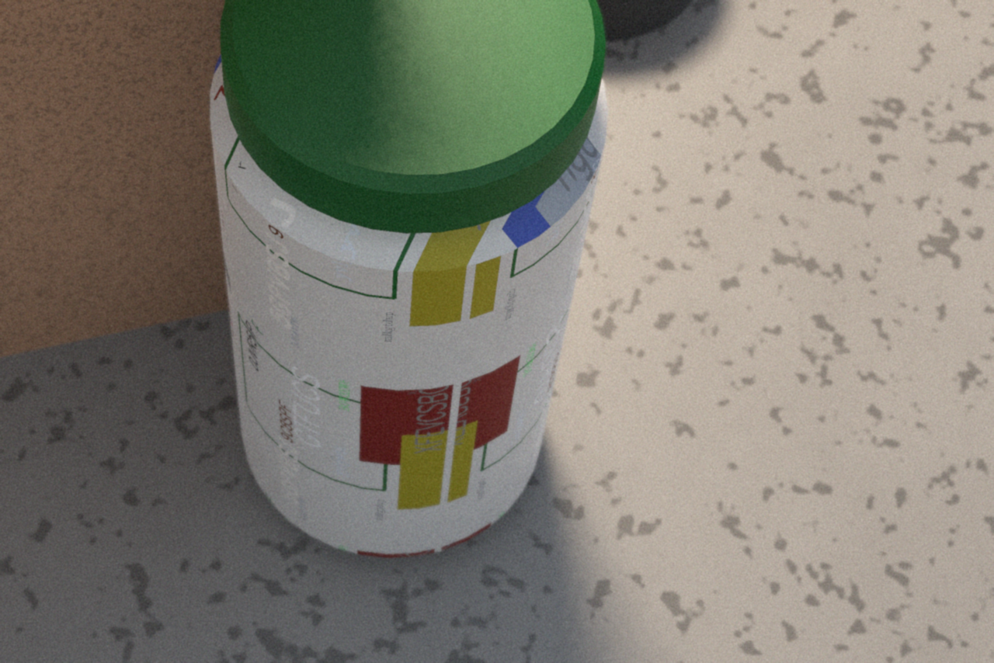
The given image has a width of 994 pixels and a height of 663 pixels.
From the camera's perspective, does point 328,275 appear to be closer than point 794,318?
Yes

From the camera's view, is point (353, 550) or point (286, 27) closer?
point (286, 27)

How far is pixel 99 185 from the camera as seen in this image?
1.214 feet

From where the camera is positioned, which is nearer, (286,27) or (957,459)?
(286,27)

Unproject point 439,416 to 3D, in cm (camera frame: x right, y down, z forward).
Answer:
(-1.0, 1.5, 33.7)

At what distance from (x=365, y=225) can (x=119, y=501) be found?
13.9 cm

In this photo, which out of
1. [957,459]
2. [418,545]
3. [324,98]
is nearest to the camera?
[324,98]

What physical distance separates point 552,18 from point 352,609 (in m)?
0.151

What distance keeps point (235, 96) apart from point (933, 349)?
0.687 ft

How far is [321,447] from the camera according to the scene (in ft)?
1.157

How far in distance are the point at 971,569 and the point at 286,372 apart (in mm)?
164

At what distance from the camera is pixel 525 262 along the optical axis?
11.87 inches

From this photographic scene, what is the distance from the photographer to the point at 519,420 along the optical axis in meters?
0.359

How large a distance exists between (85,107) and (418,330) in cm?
8.6

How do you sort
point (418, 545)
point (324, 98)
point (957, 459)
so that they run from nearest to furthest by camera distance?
1. point (324, 98)
2. point (418, 545)
3. point (957, 459)

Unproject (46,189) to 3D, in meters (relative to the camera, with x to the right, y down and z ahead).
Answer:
(-0.089, -0.028, 0.366)

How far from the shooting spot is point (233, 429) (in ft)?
1.345

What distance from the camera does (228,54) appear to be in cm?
28.6

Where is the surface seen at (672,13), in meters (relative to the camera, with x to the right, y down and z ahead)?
(0.045, -0.081, 0.473)

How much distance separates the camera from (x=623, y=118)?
0.460m

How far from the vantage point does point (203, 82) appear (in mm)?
351

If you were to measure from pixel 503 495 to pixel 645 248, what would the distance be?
8.3cm

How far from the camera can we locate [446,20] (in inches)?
11.48
